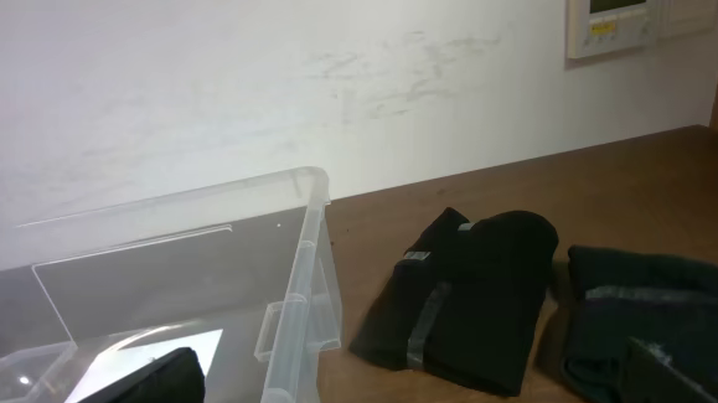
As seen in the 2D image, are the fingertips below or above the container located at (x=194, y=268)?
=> In the 2D image, the fingertips are below the container located at (x=194, y=268).
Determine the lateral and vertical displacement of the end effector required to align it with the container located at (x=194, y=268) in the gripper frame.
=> The alignment correction needed for the container located at (x=194, y=268) in the tool frame is 7.6 in to the left and 5.1 in down.
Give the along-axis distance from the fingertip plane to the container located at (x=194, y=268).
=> The remaining forward travel before the fingers are even with the container is 10.2 in.
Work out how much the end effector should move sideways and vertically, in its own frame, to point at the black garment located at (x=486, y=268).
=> To center the black garment located at (x=486, y=268) on the tool axis, the gripper moves 3.0 in to the right and 4.1 in down.
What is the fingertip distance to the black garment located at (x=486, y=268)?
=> The black garment located at (x=486, y=268) is located 9.9 in from the end effector's fingertips.
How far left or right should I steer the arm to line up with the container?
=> The lateral shift required before the jaws line up with the container is 7.6 in to the left.
